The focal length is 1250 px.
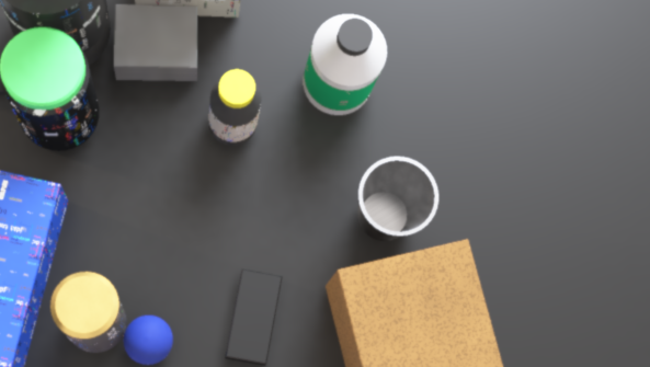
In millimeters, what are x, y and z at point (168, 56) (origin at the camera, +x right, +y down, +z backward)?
(-141, -115, -1128)

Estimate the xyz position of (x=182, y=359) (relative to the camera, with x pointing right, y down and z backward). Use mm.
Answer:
(-127, 158, -1111)

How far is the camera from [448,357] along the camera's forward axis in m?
1.04

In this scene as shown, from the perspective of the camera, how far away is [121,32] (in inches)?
44.42

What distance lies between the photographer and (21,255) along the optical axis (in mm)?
1047

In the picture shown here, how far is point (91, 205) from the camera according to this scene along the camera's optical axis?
3.718ft

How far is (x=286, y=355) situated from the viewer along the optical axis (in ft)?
3.68

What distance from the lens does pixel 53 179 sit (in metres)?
1.14

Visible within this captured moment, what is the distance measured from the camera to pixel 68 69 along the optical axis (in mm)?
1011

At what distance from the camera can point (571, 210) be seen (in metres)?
1.18

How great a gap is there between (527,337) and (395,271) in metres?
0.18

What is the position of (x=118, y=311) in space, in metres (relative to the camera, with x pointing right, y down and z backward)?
(-0.165, 0.102, -0.995)

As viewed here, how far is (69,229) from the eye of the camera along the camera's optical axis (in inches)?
44.34
